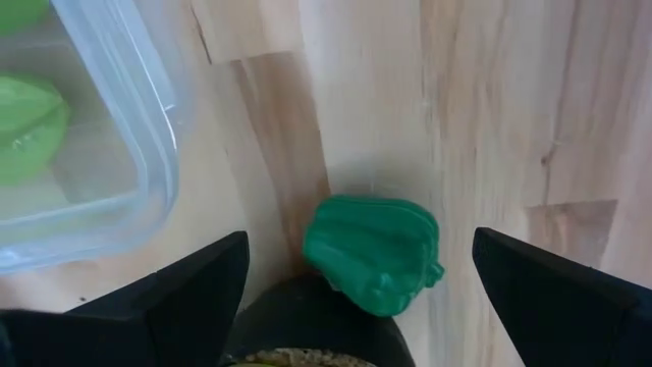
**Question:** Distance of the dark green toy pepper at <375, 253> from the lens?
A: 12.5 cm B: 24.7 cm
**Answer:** A: 12.5 cm

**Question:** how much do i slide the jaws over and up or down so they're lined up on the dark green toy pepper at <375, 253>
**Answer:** right 0.7 cm, then down 1.1 cm

